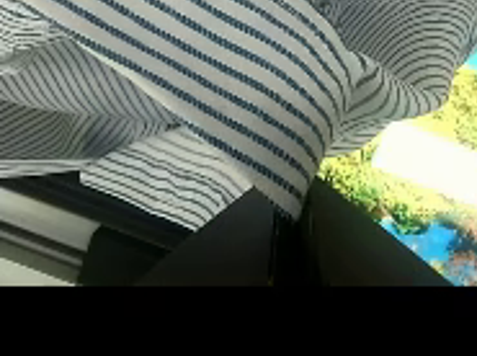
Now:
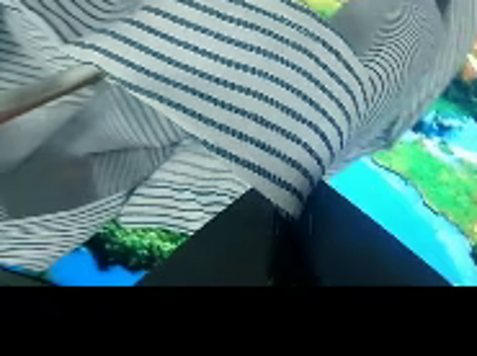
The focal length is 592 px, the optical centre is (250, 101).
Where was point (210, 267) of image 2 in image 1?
on the gripper
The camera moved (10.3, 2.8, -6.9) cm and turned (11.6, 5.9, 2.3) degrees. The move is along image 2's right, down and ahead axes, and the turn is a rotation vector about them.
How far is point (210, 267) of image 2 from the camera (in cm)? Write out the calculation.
Same point in image 1: it moves with the camera, so can't triangulate
Estimated depth ≈ 10.7 cm
